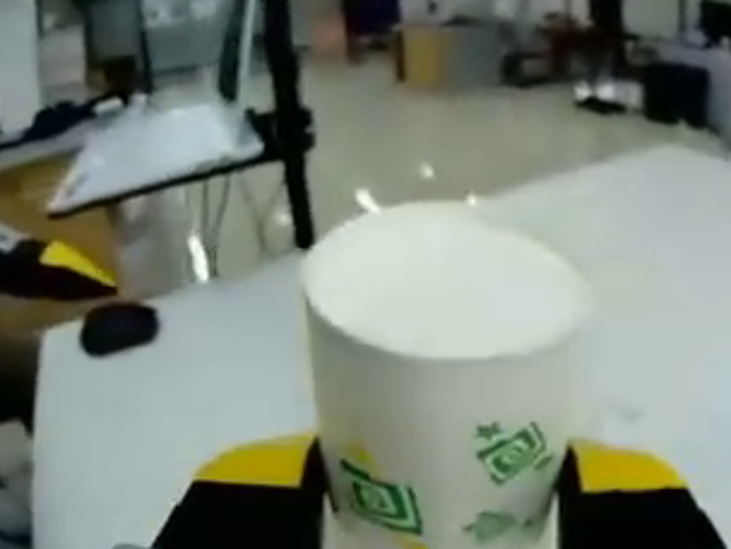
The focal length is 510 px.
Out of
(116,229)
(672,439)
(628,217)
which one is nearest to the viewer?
(672,439)

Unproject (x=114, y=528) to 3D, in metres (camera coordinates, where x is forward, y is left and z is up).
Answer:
(0.315, 0.192, -0.192)

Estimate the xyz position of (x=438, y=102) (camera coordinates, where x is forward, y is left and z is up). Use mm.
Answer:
(4836, -712, 1706)

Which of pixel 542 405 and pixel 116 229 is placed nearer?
pixel 542 405

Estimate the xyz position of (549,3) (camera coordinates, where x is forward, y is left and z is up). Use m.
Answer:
(4.909, -2.027, 3.047)

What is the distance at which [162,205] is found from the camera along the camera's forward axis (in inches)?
84.48

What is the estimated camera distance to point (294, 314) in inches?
21.52

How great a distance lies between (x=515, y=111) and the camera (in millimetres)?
4422

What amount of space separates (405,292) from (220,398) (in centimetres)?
39.8

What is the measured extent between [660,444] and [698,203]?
538 millimetres

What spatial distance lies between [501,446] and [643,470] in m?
0.035

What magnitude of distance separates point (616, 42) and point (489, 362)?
545.8 centimetres

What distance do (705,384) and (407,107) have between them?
15.571 ft

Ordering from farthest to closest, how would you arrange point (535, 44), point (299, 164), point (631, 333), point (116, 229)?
point (535, 44), point (116, 229), point (299, 164), point (631, 333)

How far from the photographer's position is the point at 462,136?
390.9 cm

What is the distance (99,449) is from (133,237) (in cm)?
170.1

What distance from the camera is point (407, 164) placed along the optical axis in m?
3.479

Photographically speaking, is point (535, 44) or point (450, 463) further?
point (535, 44)

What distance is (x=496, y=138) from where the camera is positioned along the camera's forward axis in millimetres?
3799

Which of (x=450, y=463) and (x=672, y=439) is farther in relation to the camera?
(x=672, y=439)

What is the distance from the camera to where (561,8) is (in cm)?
488.5

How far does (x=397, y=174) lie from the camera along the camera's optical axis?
10.894 ft

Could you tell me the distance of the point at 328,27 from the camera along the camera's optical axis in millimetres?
5664
